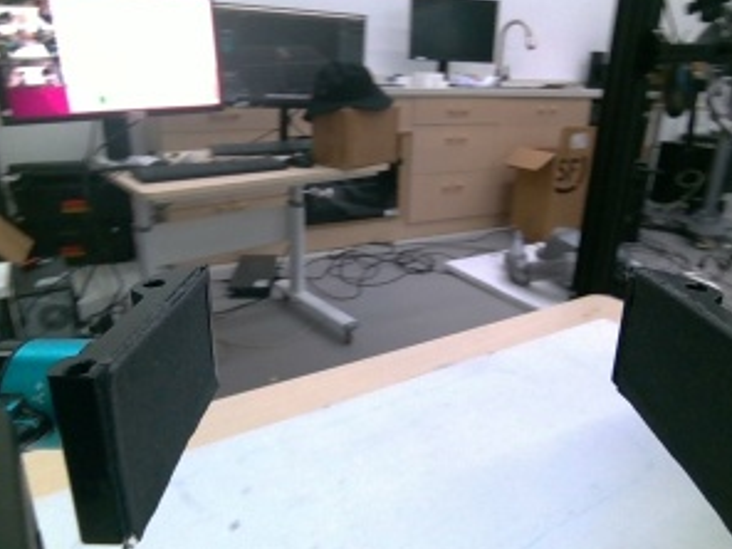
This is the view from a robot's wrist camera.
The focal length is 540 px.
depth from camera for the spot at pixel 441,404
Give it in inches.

19.9 inches or so.

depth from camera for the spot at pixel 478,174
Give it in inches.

127.6 inches or so.

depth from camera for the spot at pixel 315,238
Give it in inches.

115.1 inches or so.

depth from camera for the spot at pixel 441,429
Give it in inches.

18.5 inches or so.

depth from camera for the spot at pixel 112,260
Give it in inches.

101.9 inches or so.

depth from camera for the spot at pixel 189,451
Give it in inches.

17.2 inches or so.

